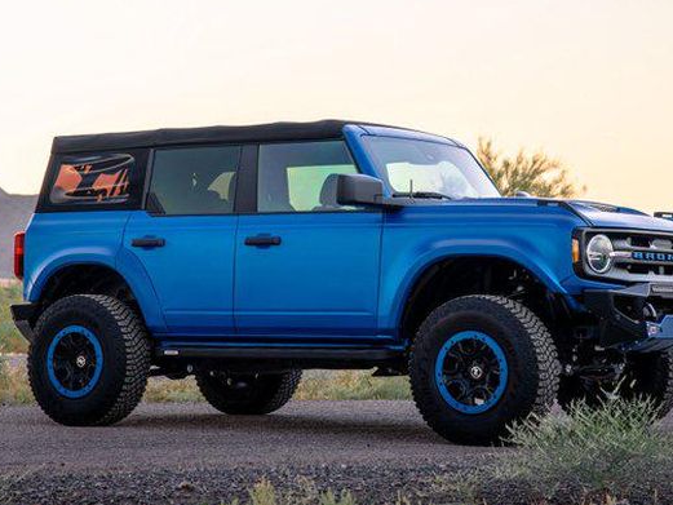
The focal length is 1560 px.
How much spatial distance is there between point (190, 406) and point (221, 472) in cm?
803

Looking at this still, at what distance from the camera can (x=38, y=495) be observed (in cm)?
894

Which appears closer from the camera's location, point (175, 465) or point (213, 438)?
point (175, 465)

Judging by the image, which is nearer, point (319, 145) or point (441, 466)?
point (441, 466)

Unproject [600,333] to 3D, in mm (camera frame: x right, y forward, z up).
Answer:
(2028, 11983, -626)

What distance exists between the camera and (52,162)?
15123 mm

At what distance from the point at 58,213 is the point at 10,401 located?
4992mm

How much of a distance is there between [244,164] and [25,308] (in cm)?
285

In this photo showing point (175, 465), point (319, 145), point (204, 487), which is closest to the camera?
point (204, 487)

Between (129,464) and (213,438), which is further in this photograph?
(213,438)

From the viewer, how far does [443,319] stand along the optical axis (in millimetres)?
12065

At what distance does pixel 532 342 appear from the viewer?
38.4 feet

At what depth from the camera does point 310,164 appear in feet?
43.4

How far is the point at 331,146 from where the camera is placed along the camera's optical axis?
13.1 m

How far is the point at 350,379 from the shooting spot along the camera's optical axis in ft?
74.5

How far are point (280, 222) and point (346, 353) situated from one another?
1234 millimetres

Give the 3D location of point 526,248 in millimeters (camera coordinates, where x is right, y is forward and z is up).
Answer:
(1451, 11892, 29)

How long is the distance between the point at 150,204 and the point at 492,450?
4.22 m

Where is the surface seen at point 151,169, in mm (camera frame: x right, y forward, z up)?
(-1686, 14254, 755)

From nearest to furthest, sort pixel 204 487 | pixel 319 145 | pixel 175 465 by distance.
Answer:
pixel 204 487, pixel 175 465, pixel 319 145

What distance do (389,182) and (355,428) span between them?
114 inches

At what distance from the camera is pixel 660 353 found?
13.9 metres

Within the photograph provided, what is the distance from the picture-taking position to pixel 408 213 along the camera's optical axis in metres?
12.4
